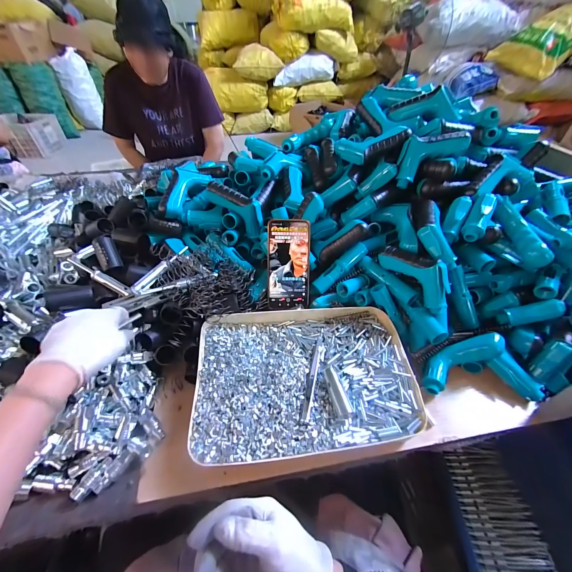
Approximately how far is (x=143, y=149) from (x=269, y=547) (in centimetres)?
161.6

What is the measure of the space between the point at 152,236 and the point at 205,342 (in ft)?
0.83

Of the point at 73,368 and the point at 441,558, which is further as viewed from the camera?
the point at 441,558

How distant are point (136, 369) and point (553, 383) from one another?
26.32 inches

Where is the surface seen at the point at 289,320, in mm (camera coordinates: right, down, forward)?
(6, 63, 504)

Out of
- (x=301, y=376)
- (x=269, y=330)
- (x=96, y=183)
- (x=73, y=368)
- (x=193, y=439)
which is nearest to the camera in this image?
(x=73, y=368)

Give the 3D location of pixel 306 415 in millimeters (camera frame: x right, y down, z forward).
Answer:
(28, 177, 374)

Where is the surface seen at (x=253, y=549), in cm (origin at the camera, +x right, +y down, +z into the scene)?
(-3.1, 25.2, 26.1)

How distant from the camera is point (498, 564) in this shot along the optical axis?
0.48m

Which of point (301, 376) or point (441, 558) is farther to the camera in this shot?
point (441, 558)

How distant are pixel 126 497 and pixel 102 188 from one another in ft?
3.39

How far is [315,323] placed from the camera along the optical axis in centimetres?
51.2

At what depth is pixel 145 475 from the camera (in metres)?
0.38

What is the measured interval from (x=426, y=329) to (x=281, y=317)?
245mm

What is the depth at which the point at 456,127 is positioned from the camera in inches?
20.42

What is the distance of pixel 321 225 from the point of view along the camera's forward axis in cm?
55.4

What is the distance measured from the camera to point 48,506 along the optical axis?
35.5 cm

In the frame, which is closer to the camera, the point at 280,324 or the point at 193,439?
the point at 193,439

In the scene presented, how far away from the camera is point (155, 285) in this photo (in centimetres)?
47.2

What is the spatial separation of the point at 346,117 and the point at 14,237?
900 mm

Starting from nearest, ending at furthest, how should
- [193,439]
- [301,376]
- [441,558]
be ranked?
1. [193,439]
2. [301,376]
3. [441,558]

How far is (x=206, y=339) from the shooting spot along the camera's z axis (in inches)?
18.15

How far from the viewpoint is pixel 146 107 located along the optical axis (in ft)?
3.97
